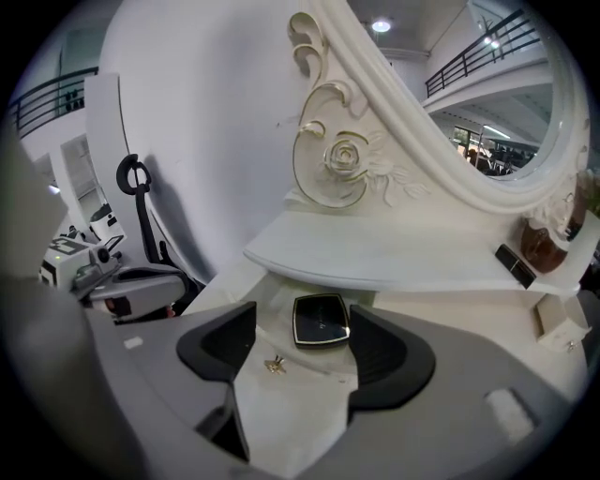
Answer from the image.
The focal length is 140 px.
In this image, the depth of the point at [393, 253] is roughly 155 mm.
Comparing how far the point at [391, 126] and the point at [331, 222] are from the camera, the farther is the point at [331, 222].
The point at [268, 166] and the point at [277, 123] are 86 mm apart.
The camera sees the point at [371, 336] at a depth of 62 mm.
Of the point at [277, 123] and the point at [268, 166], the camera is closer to the point at [277, 123].
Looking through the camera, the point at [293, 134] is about 217 mm away.
